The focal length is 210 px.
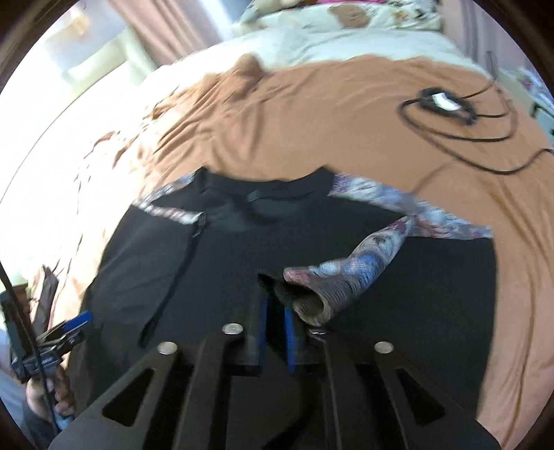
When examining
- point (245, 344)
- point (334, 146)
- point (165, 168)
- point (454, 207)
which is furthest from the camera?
point (165, 168)

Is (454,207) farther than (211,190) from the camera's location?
No

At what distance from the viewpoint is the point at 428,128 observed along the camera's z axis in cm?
22.3

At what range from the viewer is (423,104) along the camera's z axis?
0.234 metres

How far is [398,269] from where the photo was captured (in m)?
0.169

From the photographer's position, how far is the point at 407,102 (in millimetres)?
254

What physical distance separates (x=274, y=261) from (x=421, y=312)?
0.143m

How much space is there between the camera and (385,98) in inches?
10.68

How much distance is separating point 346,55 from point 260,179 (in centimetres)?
53.1

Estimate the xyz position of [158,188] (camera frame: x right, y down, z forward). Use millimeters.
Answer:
(-212, -87, 364)

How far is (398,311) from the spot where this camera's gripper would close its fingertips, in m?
0.105

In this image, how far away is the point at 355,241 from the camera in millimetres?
195

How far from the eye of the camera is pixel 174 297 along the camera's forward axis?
229 mm

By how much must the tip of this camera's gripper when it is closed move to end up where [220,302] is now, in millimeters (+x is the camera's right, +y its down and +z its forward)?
(-54, 28, 81)

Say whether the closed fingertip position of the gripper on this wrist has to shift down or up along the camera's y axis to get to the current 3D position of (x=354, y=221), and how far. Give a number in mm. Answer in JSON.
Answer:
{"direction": "up", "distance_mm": 51}

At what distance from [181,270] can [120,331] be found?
132 mm

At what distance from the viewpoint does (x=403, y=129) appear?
0.773 ft

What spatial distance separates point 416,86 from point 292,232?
1.210 ft

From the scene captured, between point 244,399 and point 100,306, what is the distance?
0.282 meters

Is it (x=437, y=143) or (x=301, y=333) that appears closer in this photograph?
(x=301, y=333)

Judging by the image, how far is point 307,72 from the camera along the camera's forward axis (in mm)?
402

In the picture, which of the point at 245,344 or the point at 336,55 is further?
the point at 336,55

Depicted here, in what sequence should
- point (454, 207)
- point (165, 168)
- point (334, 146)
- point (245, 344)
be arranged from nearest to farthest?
point (245, 344)
point (454, 207)
point (334, 146)
point (165, 168)

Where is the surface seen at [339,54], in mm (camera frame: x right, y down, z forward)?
(191, -534, 472)

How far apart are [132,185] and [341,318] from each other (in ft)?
1.577

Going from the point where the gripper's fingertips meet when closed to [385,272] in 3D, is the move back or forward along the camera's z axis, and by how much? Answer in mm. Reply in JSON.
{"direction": "forward", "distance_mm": 43}

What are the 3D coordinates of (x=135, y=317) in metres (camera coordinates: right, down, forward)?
(-0.179, 0.105, 0.235)
